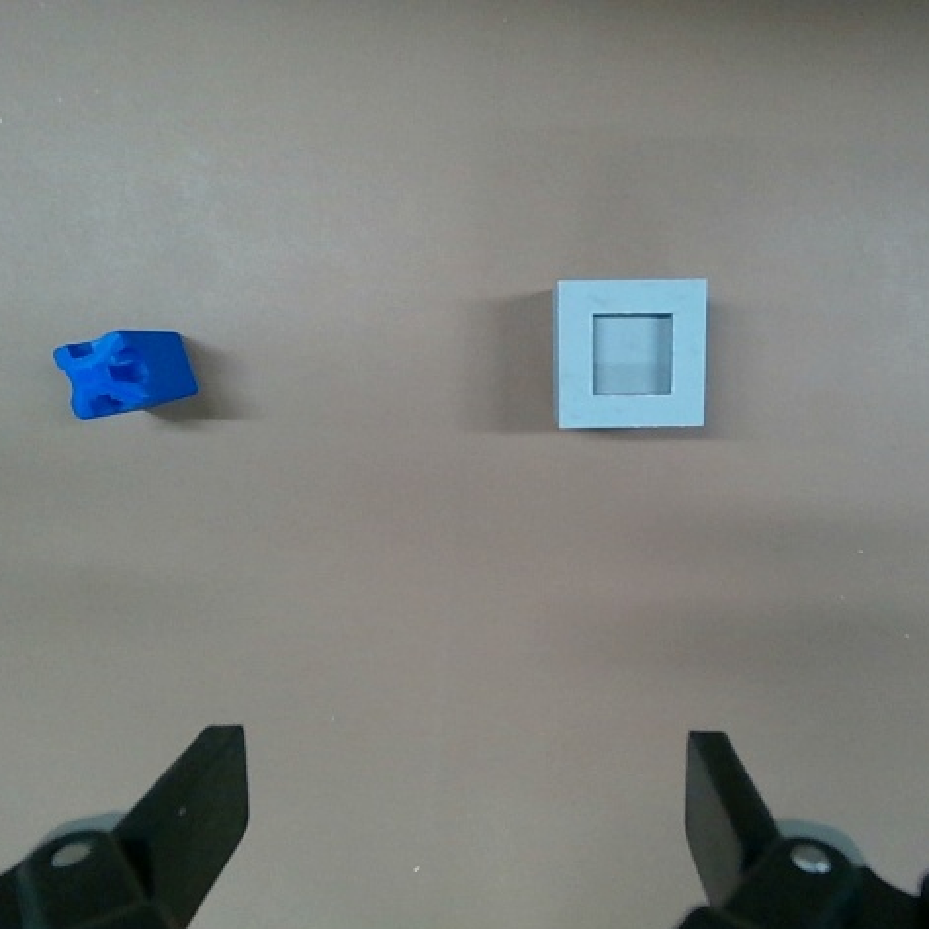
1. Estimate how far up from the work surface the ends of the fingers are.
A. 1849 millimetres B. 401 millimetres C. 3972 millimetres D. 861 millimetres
B.
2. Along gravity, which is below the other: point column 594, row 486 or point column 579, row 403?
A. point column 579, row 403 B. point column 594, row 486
B.
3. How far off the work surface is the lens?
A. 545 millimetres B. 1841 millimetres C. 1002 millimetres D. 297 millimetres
A.
